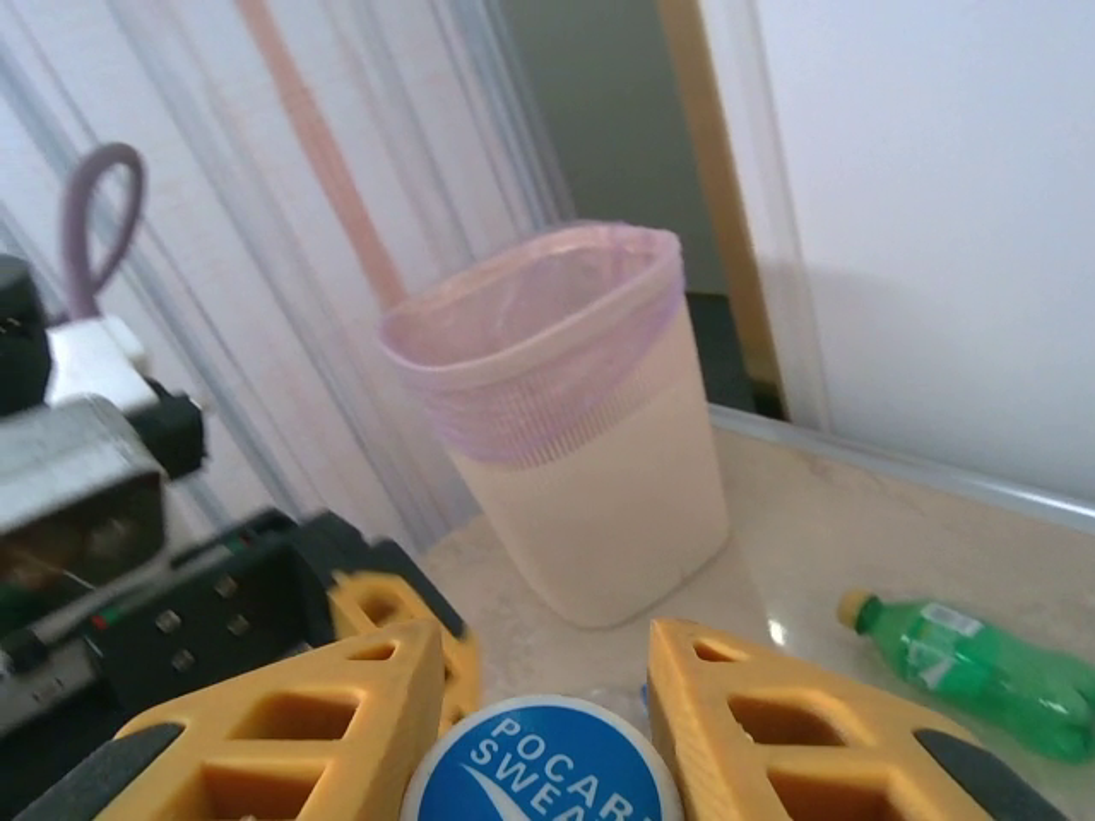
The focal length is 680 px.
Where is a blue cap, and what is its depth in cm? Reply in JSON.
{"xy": [544, 767], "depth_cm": 6.5}
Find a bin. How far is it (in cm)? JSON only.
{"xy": [582, 462], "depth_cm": 53.2}
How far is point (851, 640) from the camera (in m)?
0.525
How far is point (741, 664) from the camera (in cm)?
7.6
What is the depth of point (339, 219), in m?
0.763
